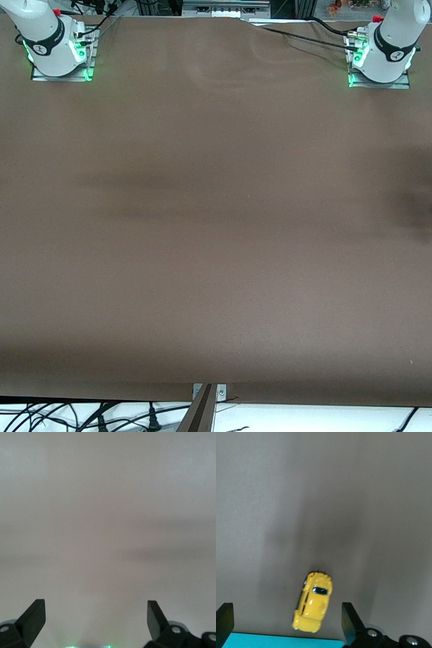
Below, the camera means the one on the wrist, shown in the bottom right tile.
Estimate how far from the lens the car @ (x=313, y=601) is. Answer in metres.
0.264 metres
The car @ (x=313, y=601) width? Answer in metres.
0.042 metres
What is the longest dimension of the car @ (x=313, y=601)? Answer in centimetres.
9.2 centimetres
